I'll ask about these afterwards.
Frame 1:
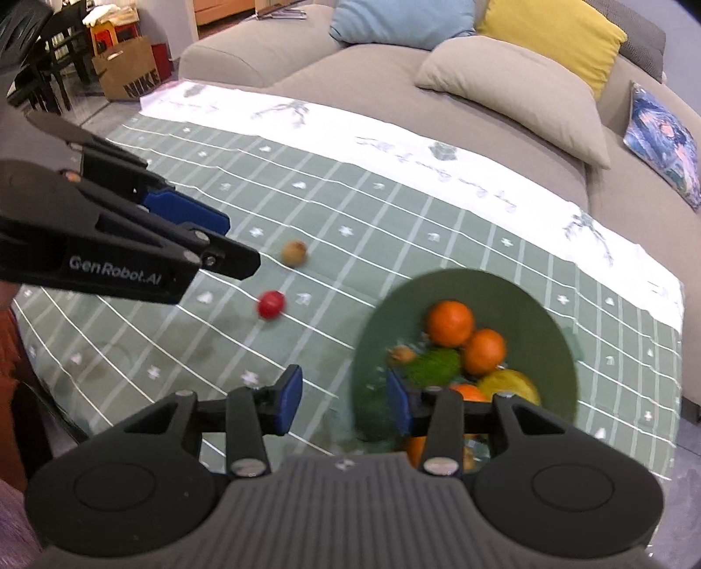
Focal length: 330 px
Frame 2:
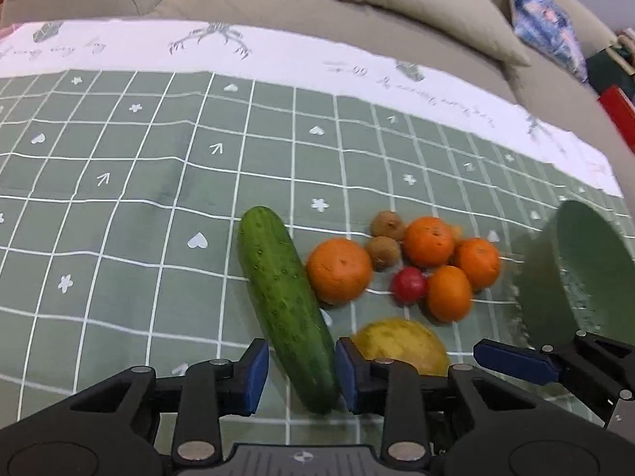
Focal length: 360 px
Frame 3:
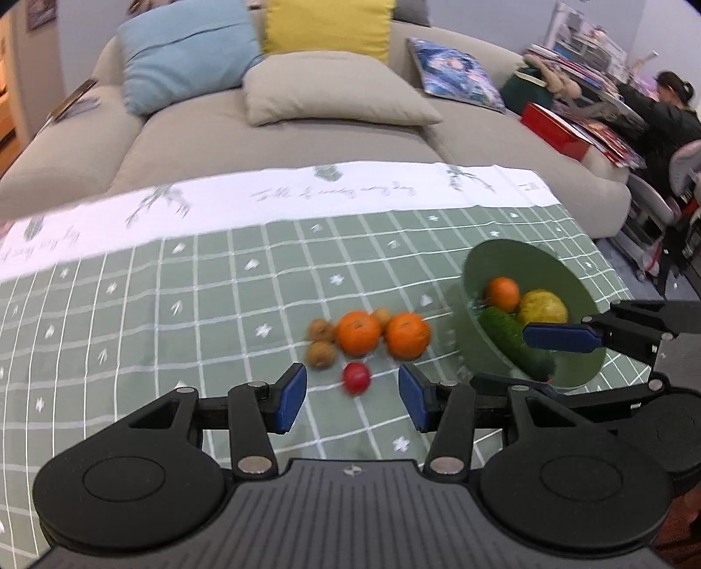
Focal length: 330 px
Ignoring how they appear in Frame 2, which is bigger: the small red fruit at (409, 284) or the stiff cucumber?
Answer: The stiff cucumber.
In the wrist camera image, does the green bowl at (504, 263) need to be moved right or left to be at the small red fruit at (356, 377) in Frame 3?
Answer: Left.
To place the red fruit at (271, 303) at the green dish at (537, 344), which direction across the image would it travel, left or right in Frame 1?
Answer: Right.
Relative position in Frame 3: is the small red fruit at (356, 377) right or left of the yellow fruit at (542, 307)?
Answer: Left.
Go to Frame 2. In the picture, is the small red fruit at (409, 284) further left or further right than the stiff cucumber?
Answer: Right.
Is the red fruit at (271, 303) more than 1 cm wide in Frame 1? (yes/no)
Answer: Yes.
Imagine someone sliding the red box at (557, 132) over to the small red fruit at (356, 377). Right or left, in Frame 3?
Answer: Left.
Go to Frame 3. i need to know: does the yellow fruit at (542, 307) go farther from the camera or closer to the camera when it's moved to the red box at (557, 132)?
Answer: Farther.
